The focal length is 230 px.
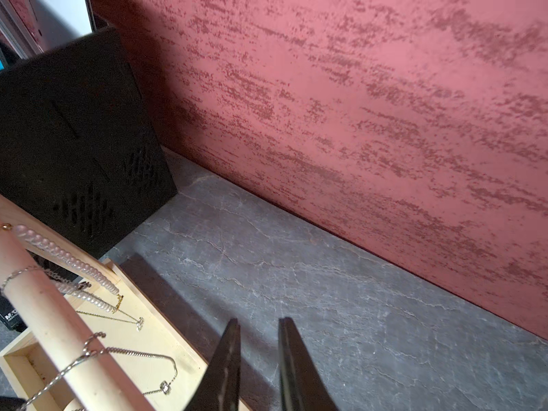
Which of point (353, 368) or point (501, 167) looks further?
point (353, 368)

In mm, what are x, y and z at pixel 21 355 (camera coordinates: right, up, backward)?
(-326, -180, -278)

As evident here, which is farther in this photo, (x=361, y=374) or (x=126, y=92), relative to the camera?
(x=361, y=374)

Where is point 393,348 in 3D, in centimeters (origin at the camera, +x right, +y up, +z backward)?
(17.7, -19.9, -36.1)

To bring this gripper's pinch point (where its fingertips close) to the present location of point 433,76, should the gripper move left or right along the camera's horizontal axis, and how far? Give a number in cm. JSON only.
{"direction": "right", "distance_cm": 14.3}

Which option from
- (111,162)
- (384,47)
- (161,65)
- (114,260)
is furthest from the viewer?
(114,260)

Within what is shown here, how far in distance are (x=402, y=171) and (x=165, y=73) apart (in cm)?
36.5

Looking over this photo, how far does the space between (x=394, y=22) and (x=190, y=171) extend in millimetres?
397

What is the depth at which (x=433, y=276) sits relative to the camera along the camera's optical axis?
0.413 metres

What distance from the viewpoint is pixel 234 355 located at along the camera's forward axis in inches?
2.96

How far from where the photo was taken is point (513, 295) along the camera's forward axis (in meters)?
0.361

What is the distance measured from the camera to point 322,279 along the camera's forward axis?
0.398 m

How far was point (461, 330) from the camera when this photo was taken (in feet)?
1.272

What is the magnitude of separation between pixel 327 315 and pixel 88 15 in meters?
0.444

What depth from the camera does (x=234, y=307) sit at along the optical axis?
35.8 cm

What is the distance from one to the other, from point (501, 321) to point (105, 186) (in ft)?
2.089

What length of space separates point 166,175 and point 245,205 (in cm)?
15.2

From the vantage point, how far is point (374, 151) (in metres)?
0.288

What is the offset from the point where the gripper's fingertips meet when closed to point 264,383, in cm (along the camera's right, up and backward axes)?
(-0.8, -17.7, -22.1)

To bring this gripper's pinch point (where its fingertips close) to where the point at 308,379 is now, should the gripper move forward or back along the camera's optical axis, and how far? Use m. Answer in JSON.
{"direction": "back", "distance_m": 0.030}

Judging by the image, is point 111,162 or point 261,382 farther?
point 261,382

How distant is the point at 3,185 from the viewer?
20.0cm

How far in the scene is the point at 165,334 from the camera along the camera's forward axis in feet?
1.066

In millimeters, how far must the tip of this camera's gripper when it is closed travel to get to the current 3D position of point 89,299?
241

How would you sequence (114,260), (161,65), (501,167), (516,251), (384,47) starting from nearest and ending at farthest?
1. (384,47)
2. (501,167)
3. (516,251)
4. (161,65)
5. (114,260)

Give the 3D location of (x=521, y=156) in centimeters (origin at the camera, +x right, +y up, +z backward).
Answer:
(22.4, 4.2, -22.5)

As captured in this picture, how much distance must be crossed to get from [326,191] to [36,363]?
1.512ft
